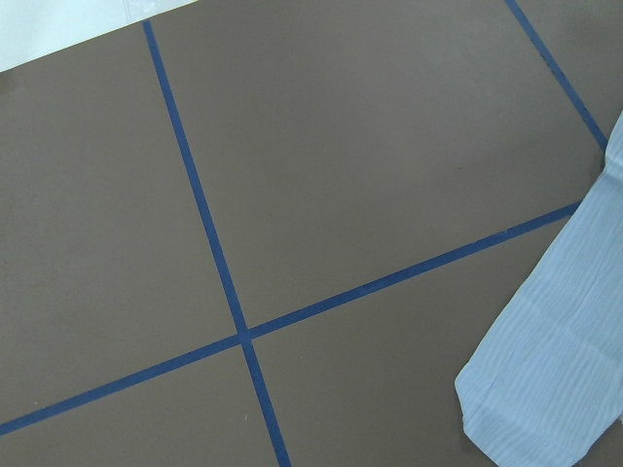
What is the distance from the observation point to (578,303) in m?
0.405

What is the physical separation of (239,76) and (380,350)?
33.2 cm

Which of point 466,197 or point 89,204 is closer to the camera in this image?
point 466,197

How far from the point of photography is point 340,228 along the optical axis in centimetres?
44.7

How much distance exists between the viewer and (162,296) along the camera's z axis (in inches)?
17.32

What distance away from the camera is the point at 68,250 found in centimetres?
46.1

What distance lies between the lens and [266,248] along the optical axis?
1.465 feet

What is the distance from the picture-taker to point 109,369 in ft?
1.388

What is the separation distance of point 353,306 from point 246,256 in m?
0.115

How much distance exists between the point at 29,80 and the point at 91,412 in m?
0.386

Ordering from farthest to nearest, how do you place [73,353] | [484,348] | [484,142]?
1. [484,142]
2. [73,353]
3. [484,348]

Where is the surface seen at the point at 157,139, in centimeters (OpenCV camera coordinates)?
(-16.8, -10.5, 49.2)

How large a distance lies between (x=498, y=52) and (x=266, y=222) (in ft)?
1.031

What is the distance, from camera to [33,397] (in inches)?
16.54

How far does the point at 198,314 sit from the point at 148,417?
0.328ft

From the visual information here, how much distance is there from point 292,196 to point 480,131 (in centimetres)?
20.4

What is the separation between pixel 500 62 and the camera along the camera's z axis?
48.8 cm

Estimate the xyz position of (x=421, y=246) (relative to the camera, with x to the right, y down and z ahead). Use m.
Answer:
(0.106, 0.010, 0.435)

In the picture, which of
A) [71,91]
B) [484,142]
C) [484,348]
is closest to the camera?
[484,348]

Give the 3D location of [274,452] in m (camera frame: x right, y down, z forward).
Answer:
(-0.033, 0.187, 0.391)

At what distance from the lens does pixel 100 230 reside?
465 mm

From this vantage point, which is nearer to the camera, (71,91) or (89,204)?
(89,204)

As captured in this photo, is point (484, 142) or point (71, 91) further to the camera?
point (71, 91)
